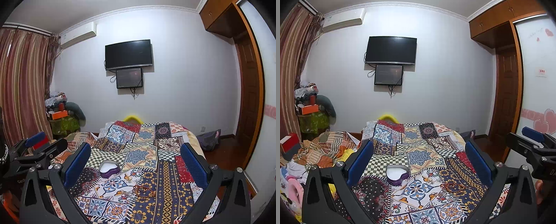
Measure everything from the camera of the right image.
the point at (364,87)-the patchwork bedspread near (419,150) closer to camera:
The patchwork bedspread near (419,150)
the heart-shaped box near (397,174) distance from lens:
0.39 m
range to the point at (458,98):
1.79 m
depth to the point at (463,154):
0.54 m
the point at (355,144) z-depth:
0.93 m
